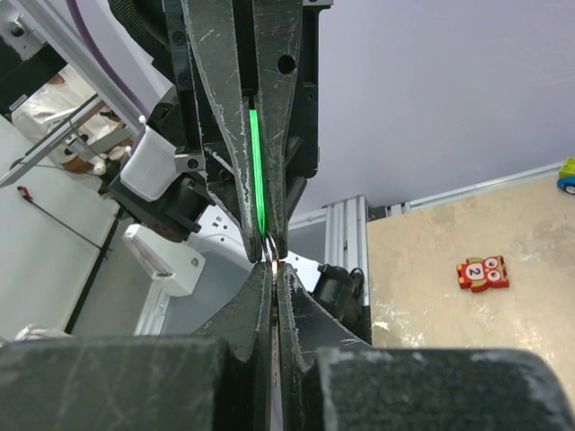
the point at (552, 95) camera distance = 643 millimetres
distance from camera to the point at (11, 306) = 2254 millimetres
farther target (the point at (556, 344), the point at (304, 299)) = the point at (556, 344)
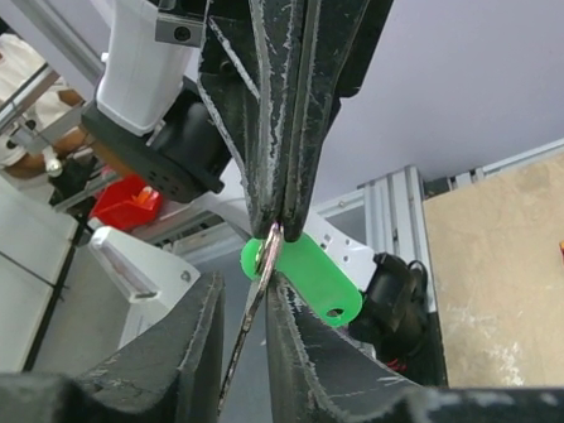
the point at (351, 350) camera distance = 92 millimetres
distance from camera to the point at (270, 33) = 142 millimetres
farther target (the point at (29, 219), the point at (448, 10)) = the point at (29, 219)
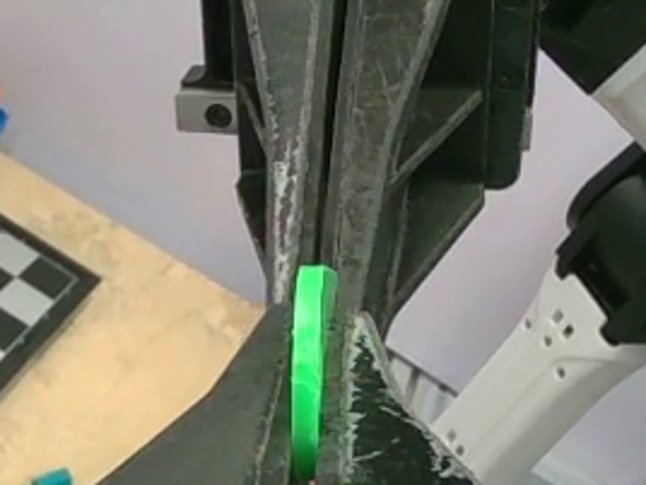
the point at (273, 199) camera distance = 165 millimetres
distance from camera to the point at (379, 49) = 169 millimetres
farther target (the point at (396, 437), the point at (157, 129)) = the point at (157, 129)
